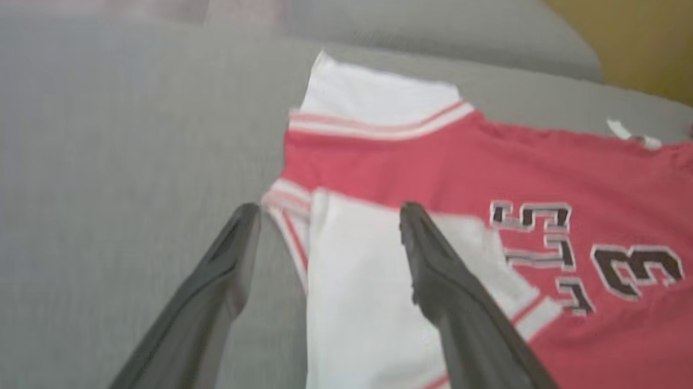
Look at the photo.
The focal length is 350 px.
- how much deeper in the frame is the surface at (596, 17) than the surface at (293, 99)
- 473mm
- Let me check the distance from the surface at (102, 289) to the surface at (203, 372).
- 133mm
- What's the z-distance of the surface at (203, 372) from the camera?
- 64mm
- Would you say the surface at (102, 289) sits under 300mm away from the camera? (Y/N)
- Y
